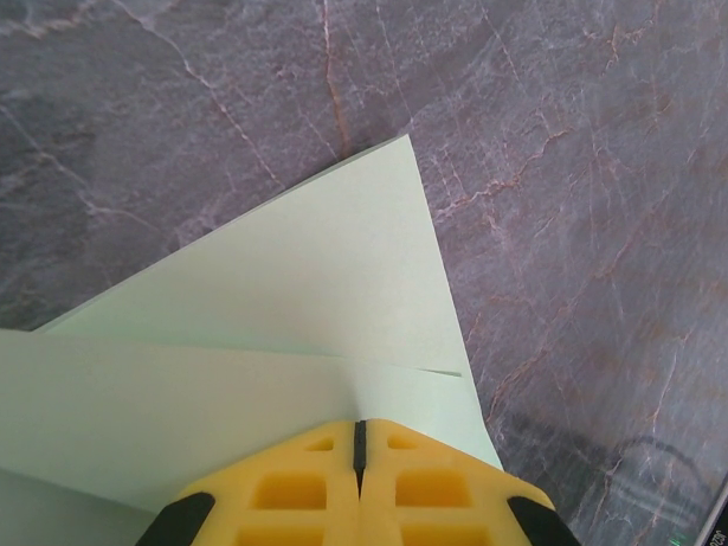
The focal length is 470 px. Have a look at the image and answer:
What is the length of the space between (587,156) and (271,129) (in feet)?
0.35

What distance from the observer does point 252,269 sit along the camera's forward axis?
0.07 m

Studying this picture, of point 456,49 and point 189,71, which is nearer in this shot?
point 189,71

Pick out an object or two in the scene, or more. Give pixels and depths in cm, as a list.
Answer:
- table (573,164): 13.6 cm
- paper (276,293): 7.7 cm

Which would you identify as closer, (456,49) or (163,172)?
(163,172)

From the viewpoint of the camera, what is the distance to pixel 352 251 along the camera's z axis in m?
0.09

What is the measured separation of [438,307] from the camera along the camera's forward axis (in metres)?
0.10

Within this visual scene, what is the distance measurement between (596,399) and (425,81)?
0.444 ft

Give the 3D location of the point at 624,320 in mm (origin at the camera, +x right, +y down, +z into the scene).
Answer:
(98, 18, 177)

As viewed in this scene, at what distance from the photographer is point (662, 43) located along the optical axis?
0.16m

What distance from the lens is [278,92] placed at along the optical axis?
0.07 m

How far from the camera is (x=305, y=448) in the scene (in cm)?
7.8

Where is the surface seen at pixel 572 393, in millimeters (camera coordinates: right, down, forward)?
(70, 41, 158)

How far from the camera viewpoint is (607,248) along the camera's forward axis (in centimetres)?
15.9

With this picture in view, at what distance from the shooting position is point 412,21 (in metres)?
0.09

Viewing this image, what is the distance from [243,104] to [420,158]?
0.130ft

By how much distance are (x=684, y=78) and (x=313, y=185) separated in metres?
0.18

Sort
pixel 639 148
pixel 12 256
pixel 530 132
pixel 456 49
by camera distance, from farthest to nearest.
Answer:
pixel 639 148, pixel 530 132, pixel 456 49, pixel 12 256
